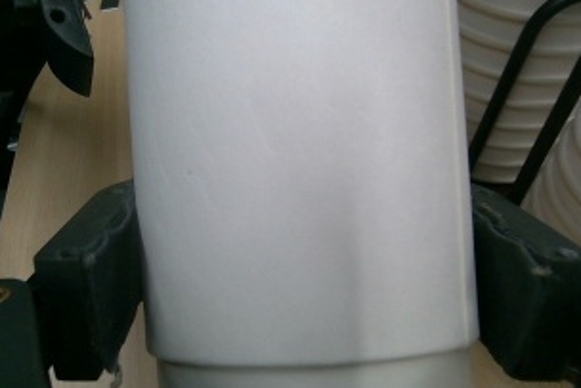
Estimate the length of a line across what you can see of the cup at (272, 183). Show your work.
Actual span ≈ 6.0 cm
Opposite edges: (136, 192), (466, 172)
Span in pixels = sqrt((466 - 136)^2 + (192 - 172)^2) = 331 px
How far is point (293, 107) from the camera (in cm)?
6.5
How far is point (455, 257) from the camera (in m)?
0.072
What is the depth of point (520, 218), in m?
0.077
